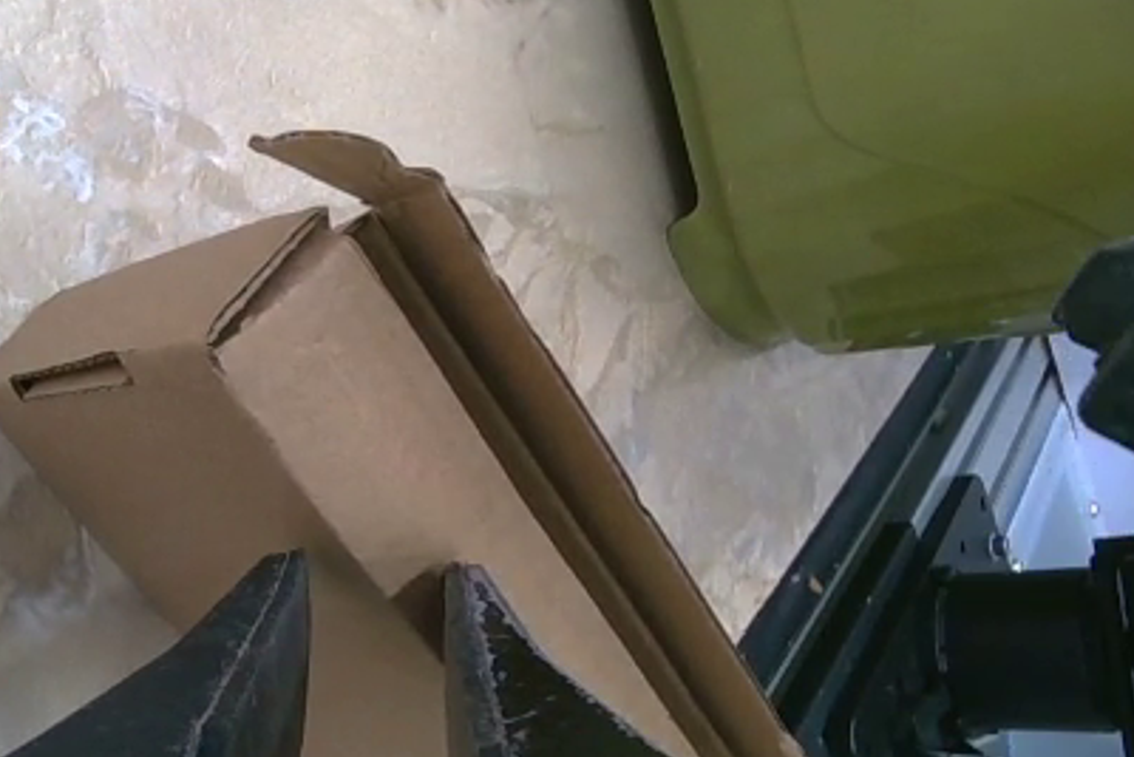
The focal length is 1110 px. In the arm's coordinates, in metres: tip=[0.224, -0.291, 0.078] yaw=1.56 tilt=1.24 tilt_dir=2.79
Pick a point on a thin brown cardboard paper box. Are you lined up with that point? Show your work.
Thin brown cardboard paper box: pixel (287, 381)
Going straight down, the gripper lands at: (373, 585)
Offset right in the picture ≈ -0.021 m
Offset up in the picture ≈ 0.023 m
Picture right, in the arm's axes = (cos(yaw), sin(yaw)) = (cos(1.56), sin(1.56)) = (0.011, 1.000)
Picture up, in the arm's axes = (-sin(yaw), cos(yaw)) = (-1.000, 0.011)
Move = offset right · picture right + offset up · picture up = -0.021 · (0.011, 1.000) + 0.023 · (-1.000, 0.011) = (-0.023, -0.021) m
Goal = tip + move = (0.224, -0.291) + (-0.023, -0.021) = (0.201, -0.312) m
Length of the move = √((-0.023)² + (-0.021)²) = 0.031 m
Lined up (within 0.02 m)? 0.031 ≥ 0.02, so no
